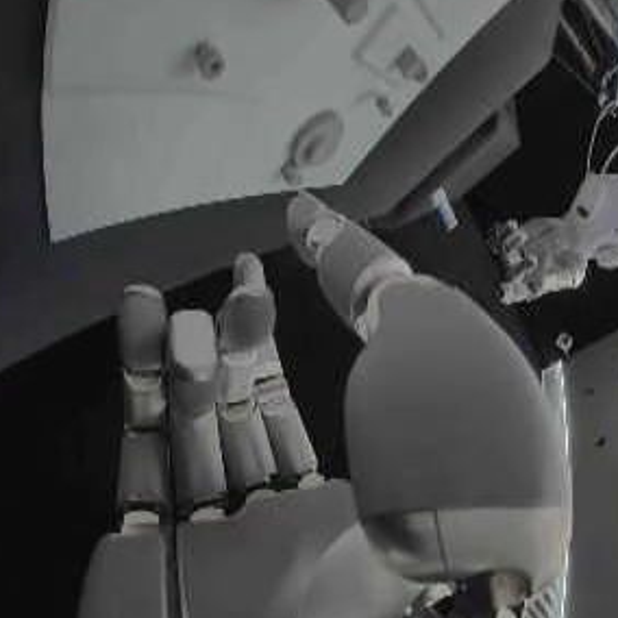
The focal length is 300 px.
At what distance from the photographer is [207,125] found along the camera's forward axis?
18.4 cm

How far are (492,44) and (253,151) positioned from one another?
0.372m

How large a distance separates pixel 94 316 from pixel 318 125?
0.291 metres

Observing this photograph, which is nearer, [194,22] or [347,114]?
[194,22]

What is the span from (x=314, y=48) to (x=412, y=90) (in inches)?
7.69

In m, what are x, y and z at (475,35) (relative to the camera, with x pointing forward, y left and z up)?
(0.267, -0.203, 0.274)

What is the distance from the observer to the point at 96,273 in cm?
23.6

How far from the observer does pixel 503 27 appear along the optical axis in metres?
0.274

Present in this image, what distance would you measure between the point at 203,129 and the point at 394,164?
43.2 centimetres

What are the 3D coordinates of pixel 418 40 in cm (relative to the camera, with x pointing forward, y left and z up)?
(23.0, -10.5, 21.3)

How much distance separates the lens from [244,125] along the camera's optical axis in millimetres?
209

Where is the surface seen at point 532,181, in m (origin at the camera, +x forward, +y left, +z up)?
(2.248, -2.161, 1.012)

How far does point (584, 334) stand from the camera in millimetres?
2106

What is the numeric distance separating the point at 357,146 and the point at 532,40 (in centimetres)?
38.3

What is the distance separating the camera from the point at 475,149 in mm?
911

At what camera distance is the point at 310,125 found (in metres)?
0.257

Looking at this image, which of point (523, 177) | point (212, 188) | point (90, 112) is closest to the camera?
point (90, 112)

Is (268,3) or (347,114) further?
(347,114)

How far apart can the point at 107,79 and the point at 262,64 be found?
0.099 meters

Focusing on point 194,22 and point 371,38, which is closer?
point 194,22

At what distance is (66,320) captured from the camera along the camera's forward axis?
0.824 feet

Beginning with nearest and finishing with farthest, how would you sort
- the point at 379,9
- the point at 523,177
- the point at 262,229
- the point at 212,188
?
the point at 379,9
the point at 212,188
the point at 262,229
the point at 523,177

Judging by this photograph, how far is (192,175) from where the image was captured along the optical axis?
21.8 cm
